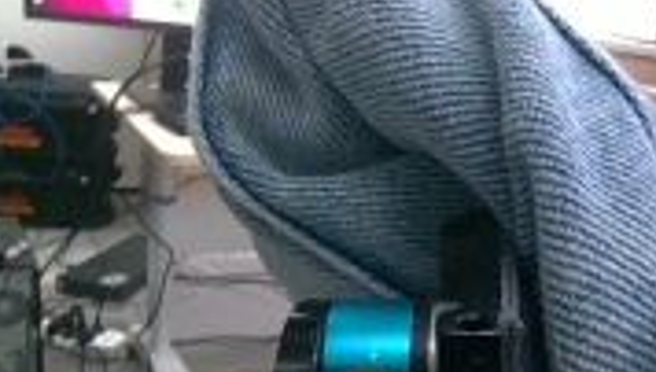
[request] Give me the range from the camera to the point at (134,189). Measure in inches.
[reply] 120 in
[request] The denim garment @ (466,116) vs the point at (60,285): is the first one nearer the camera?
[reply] Yes
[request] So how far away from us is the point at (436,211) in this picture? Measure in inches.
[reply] 4 in
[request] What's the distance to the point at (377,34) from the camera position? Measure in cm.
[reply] 10 cm
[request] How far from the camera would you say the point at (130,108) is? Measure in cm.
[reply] 166 cm
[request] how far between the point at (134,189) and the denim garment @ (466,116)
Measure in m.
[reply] 3.01 m
